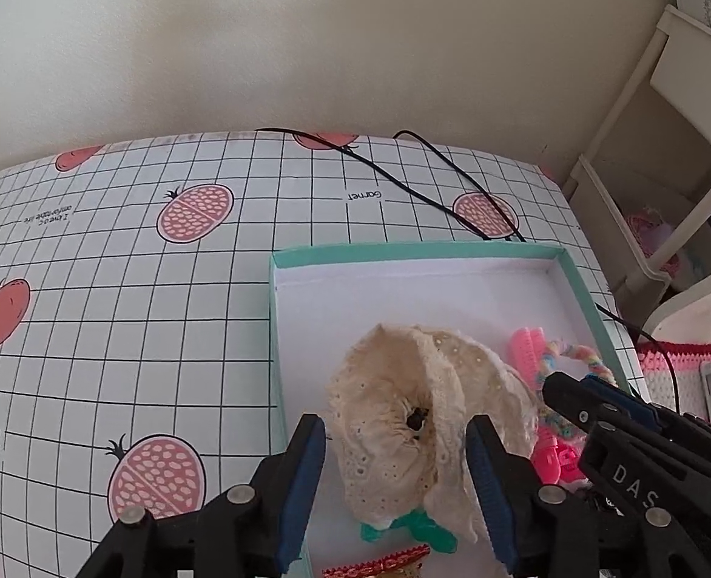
Out of the surface at [80, 214] and the surface at [325, 328], which one is the farther away?
Answer: The surface at [80, 214] is deeper.
Say the depth of the surface at [370, 130]. Roughly is fine.
Answer: That's 44 cm.
How far away from the viewer does the surface at [398, 12] sit? Roughly is fine.
Answer: 32 cm from the camera.
Depth check: is the surface at [341, 554] in front of the surface at [502, 513] from the camera's point of view? True or false?
Answer: False
How far does the camera sit from the surface at [408, 533]? Roughly is fine.
Answer: It's 17 cm away.
Find the real distance, not the image one, between the surface at [408, 533] and the surface at [370, 130]. Roughly is fine.
Answer: I get 43 cm.
Now find how far the surface at [398, 12] is from the surface at [341, 554]. Roughly is fine.
Answer: Around 47 cm.
